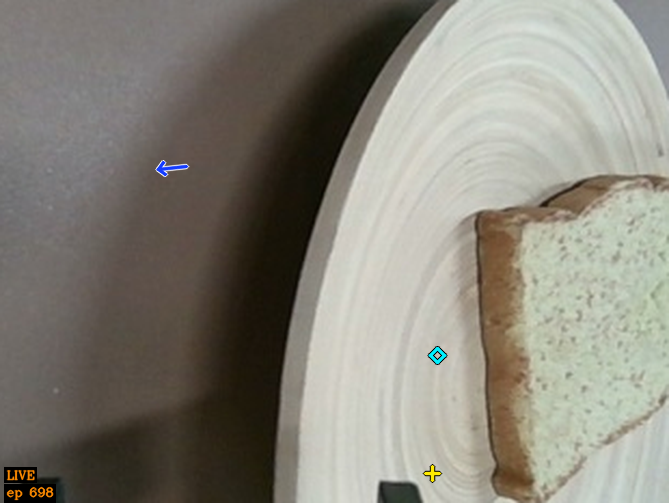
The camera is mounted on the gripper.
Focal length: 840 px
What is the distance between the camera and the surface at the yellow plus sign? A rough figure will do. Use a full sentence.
The estimated depth of the surface at the yellow plus sign from the camera is 12 inches.
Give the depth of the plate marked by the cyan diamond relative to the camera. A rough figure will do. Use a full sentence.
The range from the camera to the plate marked by the cyan diamond is 12 inches.
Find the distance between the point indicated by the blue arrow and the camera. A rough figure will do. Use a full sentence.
The point indicated by the blue arrow sits 9 inches from the camera.
